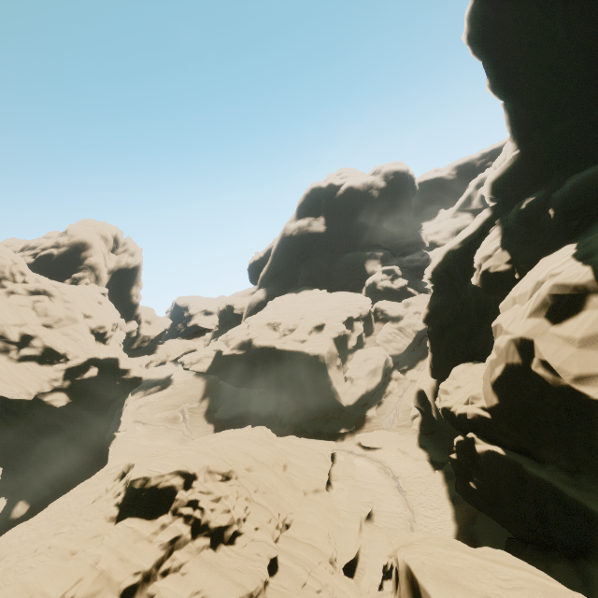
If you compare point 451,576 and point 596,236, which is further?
point 596,236

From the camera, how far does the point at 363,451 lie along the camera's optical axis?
34.3 metres

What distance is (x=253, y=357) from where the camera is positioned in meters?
50.5

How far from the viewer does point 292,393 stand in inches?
1797

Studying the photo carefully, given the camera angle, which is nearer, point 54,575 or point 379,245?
point 54,575

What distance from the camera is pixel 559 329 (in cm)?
1221

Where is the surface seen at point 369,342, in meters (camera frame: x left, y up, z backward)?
(-11.72, -7.22, -49.66)

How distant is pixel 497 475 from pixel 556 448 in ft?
9.29

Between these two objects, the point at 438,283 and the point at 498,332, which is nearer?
the point at 498,332

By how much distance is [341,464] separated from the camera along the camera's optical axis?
30.3m

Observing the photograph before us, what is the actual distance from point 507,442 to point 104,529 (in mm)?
20750

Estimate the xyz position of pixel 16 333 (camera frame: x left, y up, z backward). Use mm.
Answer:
(41771, -5040, -44188)

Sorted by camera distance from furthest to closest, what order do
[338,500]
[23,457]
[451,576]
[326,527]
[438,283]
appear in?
[23,457]
[438,283]
[338,500]
[326,527]
[451,576]

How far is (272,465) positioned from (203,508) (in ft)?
27.5

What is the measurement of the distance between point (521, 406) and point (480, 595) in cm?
851

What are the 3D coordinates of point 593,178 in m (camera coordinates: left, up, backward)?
(-15.30, 6.23, -15.52)

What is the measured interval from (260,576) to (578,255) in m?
21.8

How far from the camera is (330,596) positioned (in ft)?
54.7

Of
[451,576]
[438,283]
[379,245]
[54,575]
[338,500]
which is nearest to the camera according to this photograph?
[451,576]

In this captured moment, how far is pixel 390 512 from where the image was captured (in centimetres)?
2445

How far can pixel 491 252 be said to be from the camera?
66.3ft

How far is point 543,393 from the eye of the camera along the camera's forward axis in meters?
12.6

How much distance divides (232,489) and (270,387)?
33.7 meters
